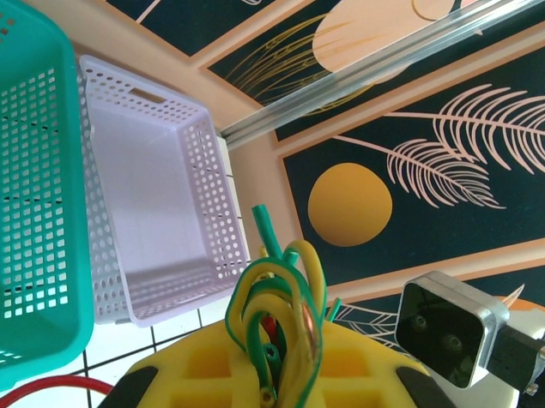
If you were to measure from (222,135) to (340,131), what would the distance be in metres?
0.294

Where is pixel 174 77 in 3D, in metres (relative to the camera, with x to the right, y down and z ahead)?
(-0.176, -0.228, 0.609)

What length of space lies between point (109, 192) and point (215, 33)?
11.60 inches

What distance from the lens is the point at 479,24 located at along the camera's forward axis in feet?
1.999

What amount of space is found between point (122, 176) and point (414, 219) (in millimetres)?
526

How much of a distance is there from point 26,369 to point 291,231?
1.890ft

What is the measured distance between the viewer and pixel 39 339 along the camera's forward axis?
28.4 cm

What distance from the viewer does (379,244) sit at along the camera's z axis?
0.682 meters

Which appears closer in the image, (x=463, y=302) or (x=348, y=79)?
(x=463, y=302)

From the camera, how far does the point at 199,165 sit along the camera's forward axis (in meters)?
0.632

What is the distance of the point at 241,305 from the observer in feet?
0.243

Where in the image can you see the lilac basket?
(153, 204)

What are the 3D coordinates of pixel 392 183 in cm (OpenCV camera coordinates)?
(24.0, -4.0, 67.9)

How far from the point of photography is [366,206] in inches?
27.57

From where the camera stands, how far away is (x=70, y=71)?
362mm

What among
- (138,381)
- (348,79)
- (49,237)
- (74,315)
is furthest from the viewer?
(348,79)

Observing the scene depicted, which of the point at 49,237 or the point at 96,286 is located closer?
the point at 49,237

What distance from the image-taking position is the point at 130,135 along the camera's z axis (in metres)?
0.547
